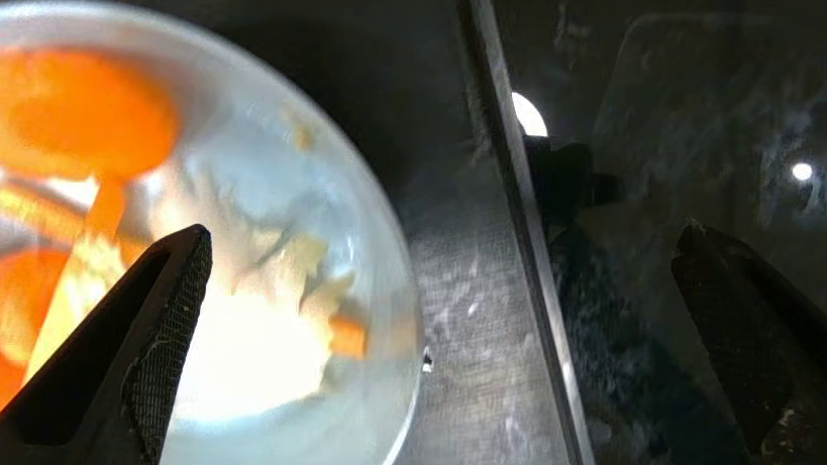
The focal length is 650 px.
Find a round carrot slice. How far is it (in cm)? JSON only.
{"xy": [63, 113], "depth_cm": 12.9}
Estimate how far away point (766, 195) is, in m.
0.17
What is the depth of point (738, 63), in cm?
15.7
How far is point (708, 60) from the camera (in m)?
0.16
